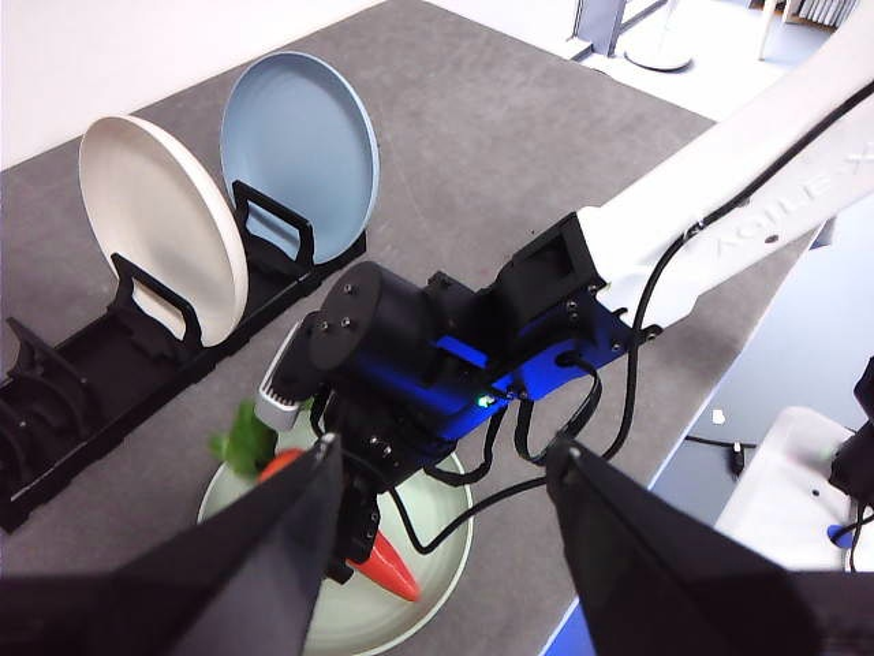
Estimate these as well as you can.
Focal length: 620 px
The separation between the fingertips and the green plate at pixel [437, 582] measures 0.35 m.
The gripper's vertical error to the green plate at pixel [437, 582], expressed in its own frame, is 0.26 m down.
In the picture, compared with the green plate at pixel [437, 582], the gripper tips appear higher.
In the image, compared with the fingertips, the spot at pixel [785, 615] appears lower.
